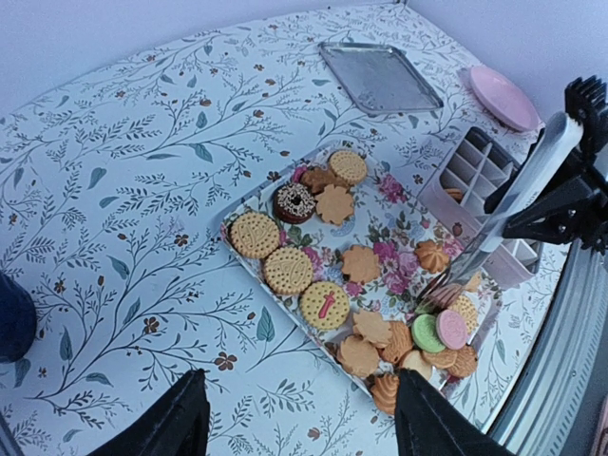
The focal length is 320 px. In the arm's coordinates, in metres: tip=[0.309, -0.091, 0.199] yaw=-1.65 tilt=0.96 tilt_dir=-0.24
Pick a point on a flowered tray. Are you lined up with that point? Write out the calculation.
Flowered tray: at (389, 222)
Where the gripper would land, going straight down: (254, 383)
Error right in the picture ≈ 0.148 m
Error up in the picture ≈ 0.177 m
Picture right, in the arm's axes = (cos(yaw), sin(yaw)) = (cos(-1.65), sin(-1.65)) = (-0.079, -0.997)
Picture up, in the arm's axes = (-sin(yaw), cos(yaw)) = (0.997, -0.079)
Move = error right × picture right + error up × picture up = 0.148 × (-0.079, -0.997) + 0.177 × (0.997, -0.079) = (0.165, -0.162) m
Goal = tip + move = (0.309, -0.091) + (0.165, -0.162) = (0.474, -0.253) m
Length of the move = √(0.165² + (-0.162)²) = 0.231 m
Lined up (within 0.02 m)? 0.231 ≥ 0.02, so no
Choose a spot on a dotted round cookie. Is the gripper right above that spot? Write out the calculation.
Dotted round cookie: at (288, 268)
Where the gripper would land, going straight down: (254, 383)
Error right in the picture ≈ 0.027 m
Error up in the picture ≈ 0.110 m
Picture right, in the arm's axes = (cos(yaw), sin(yaw)) = (cos(-1.65), sin(-1.65)) = (-0.079, -0.997)
Picture up, in the arm's axes = (-sin(yaw), cos(yaw)) = (0.997, -0.079)
Move = error right × picture right + error up × picture up = 0.027 × (-0.079, -0.997) + 0.110 × (0.997, -0.079) = (0.108, -0.036) m
Goal = tip + move = (0.309, -0.091) + (0.108, -0.036) = (0.417, -0.127) m
Length of the move = √(0.108² + (-0.036)²) = 0.114 m
Lined up (within 0.02 m)? 0.114 ≥ 0.02, so no
